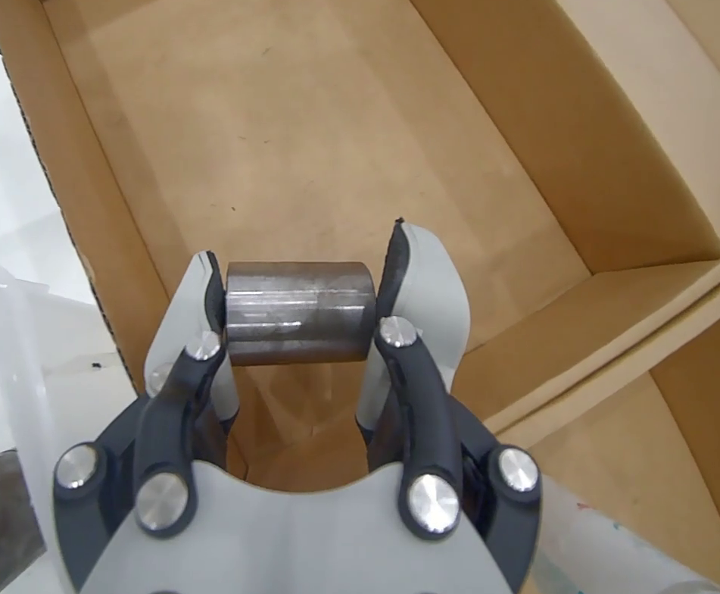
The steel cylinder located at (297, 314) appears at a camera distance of 109 millimetres.
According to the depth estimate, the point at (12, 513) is 125 millimetres from the camera.
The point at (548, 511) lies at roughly 156 millimetres from the camera.
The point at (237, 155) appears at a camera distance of 182 millimetres.
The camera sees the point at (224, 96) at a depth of 182 millimetres.
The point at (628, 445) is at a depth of 198 millimetres.
